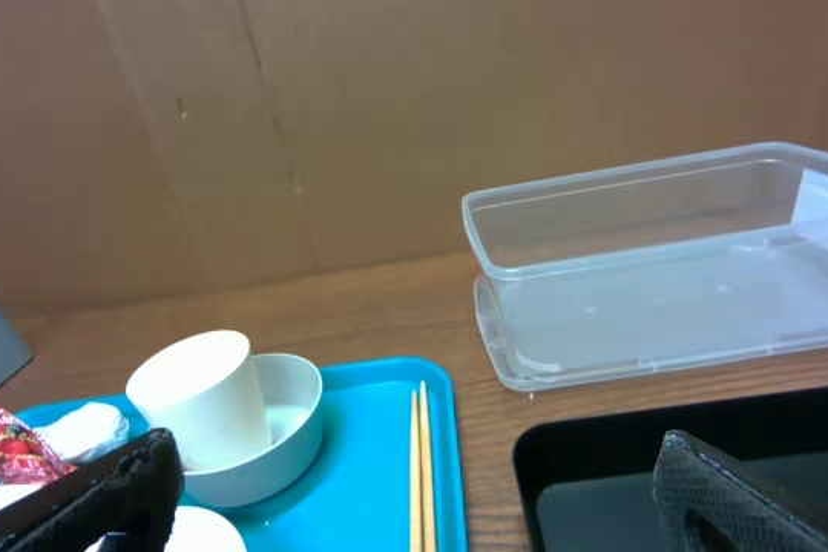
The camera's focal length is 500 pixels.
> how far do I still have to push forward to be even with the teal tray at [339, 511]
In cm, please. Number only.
14.9
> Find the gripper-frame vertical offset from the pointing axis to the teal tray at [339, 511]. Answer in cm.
19.3 down
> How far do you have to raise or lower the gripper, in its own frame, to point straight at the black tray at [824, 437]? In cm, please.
13.1 down
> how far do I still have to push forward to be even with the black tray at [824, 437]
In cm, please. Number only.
14.7
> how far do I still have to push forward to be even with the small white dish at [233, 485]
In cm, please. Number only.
14.7
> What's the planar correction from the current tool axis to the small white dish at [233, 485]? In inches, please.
4.4 to the left, 6.7 down
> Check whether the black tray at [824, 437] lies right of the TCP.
Yep.
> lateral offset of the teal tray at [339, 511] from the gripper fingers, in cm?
4.9 to the left
